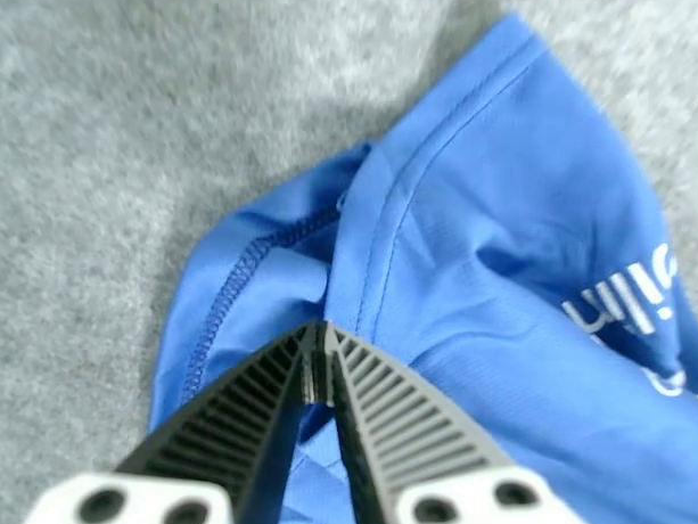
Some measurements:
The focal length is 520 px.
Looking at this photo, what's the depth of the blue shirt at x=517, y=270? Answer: around 16.1 cm
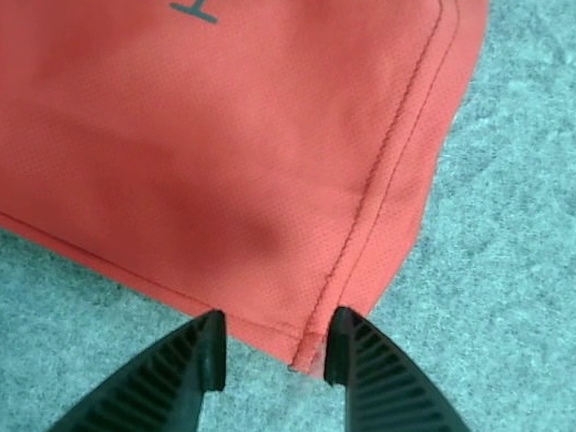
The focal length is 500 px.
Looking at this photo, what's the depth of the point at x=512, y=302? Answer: around 18.4 cm
